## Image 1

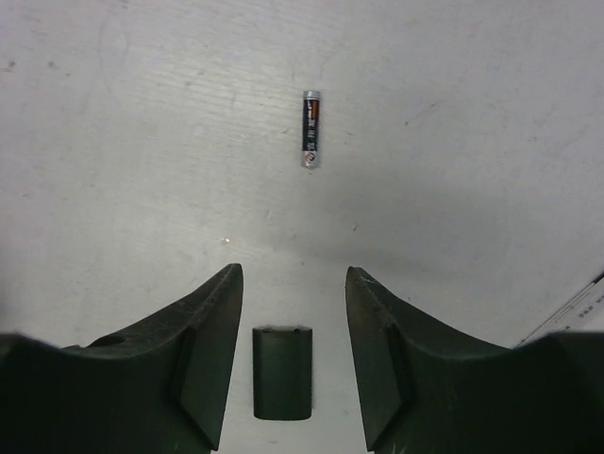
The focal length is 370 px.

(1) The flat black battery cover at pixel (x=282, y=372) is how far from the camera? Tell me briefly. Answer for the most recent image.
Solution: Estimated at 9.6 inches.
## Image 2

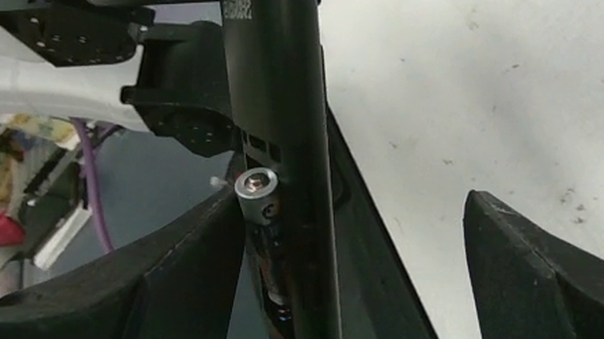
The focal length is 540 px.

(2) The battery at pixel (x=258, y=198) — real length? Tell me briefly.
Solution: It measures roughly 0.5 inches.
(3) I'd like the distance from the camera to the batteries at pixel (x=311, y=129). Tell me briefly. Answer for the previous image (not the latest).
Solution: The camera is 8.3 inches from the batteries at pixel (x=311, y=129).
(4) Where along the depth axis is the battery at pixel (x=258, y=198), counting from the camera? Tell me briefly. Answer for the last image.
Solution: 4.7 inches from the camera.
